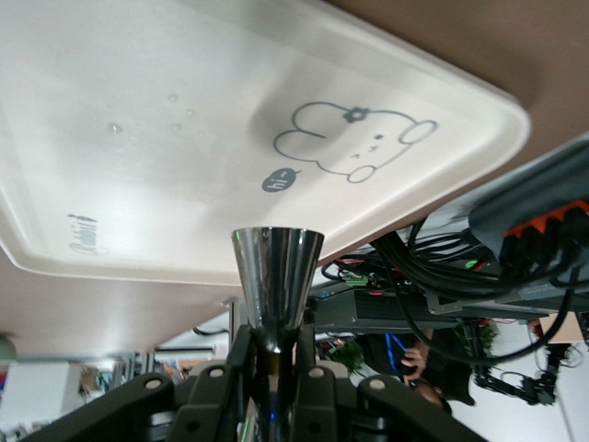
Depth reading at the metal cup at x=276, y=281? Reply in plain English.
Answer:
The depth of the metal cup at x=276, y=281 is 133 millimetres.
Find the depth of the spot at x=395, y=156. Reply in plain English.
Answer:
By my estimate, the spot at x=395, y=156 is 179 millimetres from the camera.
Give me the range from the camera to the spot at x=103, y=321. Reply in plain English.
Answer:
The distance from the camera to the spot at x=103, y=321 is 660 millimetres.
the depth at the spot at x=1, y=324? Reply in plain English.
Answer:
The estimated depth of the spot at x=1, y=324 from the camera is 623 millimetres.
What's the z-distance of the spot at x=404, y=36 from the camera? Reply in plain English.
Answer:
The spot at x=404, y=36 lies at roughly 114 millimetres from the camera.
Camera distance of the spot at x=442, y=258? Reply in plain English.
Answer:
The depth of the spot at x=442, y=258 is 336 millimetres.
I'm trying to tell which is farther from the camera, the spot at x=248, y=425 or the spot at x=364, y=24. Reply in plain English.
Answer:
Of the spot at x=248, y=425 and the spot at x=364, y=24, the more remote from the camera is the spot at x=248, y=425.
